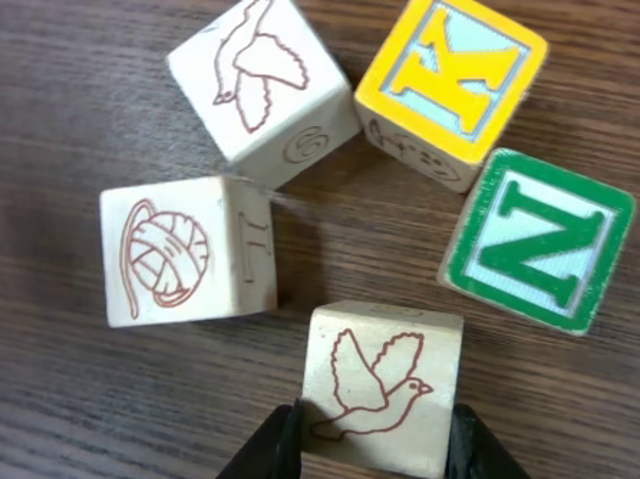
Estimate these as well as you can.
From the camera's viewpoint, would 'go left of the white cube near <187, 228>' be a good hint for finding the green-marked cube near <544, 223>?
no

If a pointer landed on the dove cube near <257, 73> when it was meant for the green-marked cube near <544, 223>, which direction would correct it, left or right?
right

